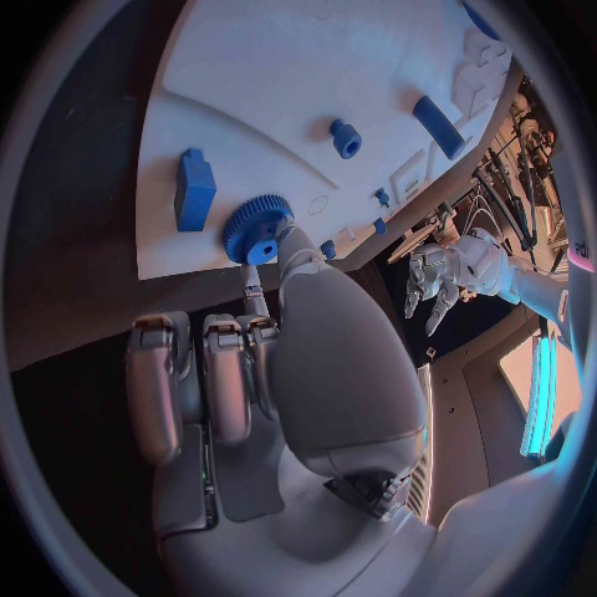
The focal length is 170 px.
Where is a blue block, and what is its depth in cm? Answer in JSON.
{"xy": [193, 189], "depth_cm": 5.2}
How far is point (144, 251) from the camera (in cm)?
8.0
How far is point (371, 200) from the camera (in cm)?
19.5
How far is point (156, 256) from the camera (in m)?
0.091
